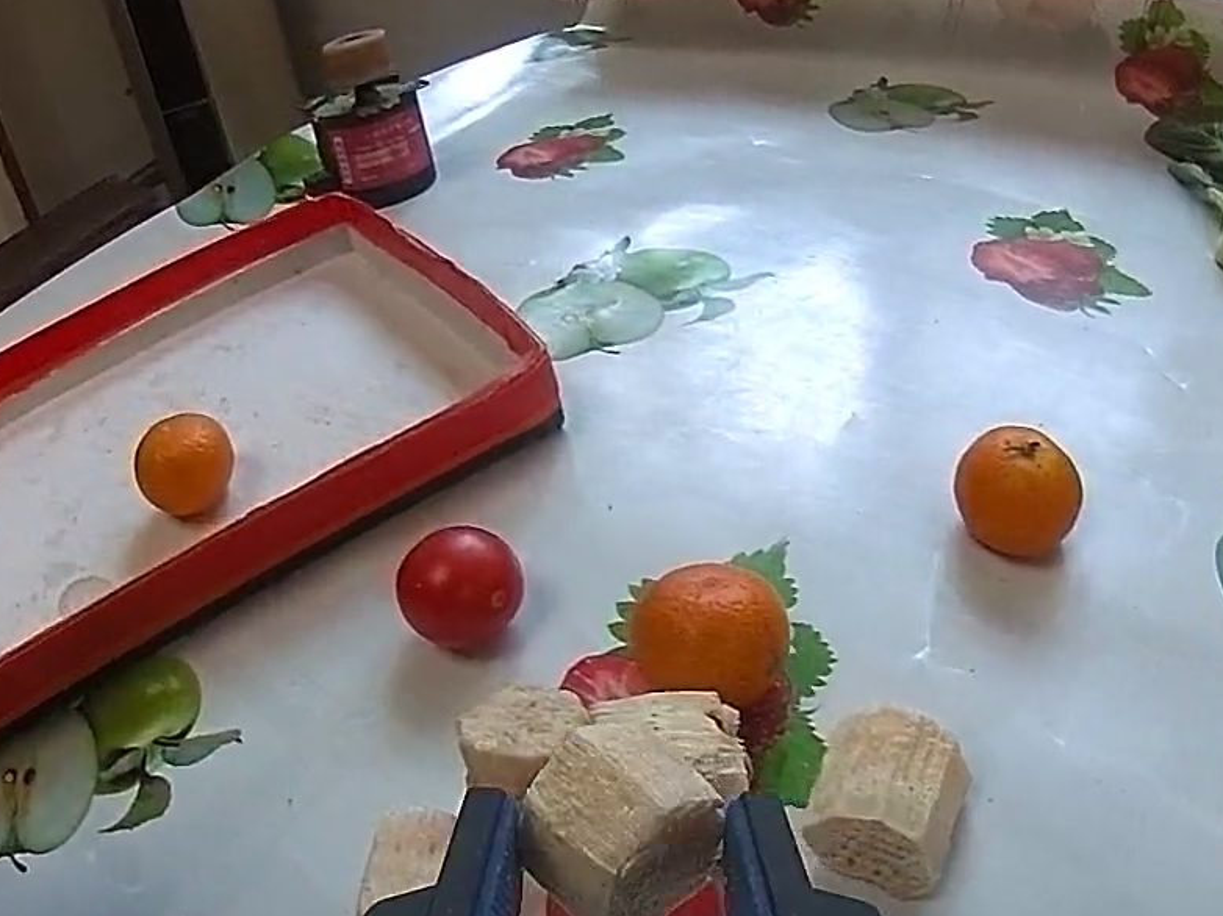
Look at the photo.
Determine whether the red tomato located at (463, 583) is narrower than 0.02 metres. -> No
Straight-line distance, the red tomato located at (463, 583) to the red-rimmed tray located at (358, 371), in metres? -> Looks like 0.149 metres.
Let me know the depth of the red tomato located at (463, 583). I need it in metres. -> It's about 0.237 metres away.
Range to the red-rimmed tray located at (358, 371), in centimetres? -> Approximately 34.9 centimetres.
